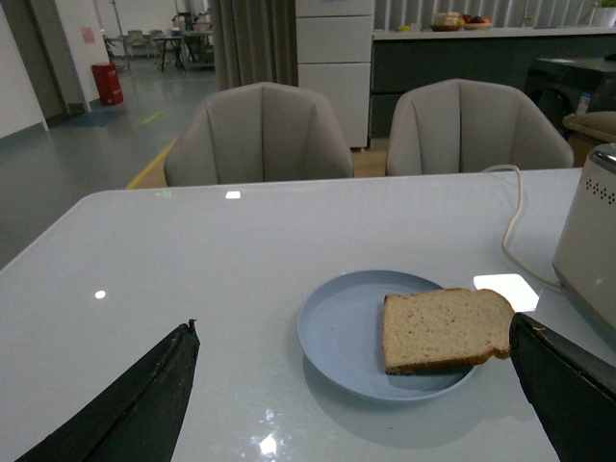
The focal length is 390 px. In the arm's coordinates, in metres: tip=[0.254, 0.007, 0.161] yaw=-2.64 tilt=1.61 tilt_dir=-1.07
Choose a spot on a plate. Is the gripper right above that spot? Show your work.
Plate: at (332, 332)
Spot straight below the gripper: below the picture
Error right in the picture ≈ 0.026 m
Error up in the picture ≈ 0.262 m
Picture right, in the arm's axes = (cos(yaw), sin(yaw)) = (cos(-2.64), sin(-2.64)) = (-0.877, -0.481)
Picture up, in the arm's axes = (-sin(yaw), cos(yaw)) = (0.481, -0.877)
Move = error right × picture right + error up × picture up = 0.026 × (-0.877, -0.481) + 0.262 × (0.481, -0.877) = (0.103, -0.242) m
New position = tip + move = (0.254, 0.007) + (0.103, -0.242) = (0.357, -0.235) m
Distance to move = √(0.103² + (-0.242)²) = 0.263 m
Lined up (within 0.02 m)? 0.263 ≥ 0.02, so no
